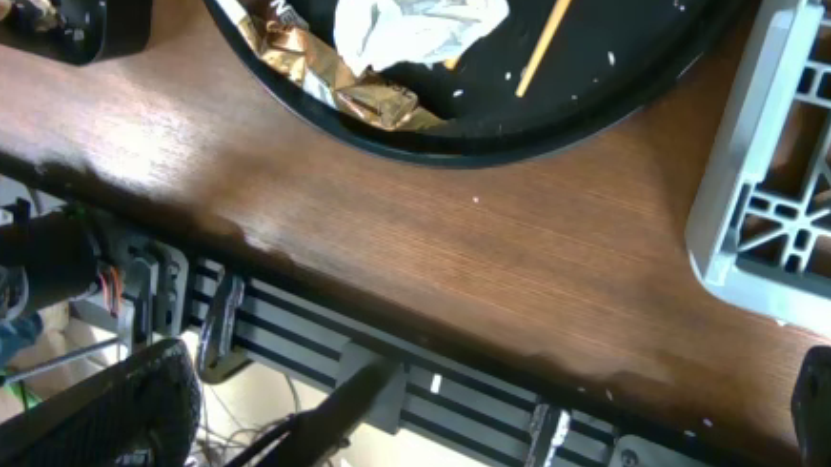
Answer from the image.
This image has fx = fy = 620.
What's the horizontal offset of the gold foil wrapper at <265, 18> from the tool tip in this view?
Left: 5.5 inches.
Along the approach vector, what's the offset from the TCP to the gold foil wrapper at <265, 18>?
~12.2 inches.
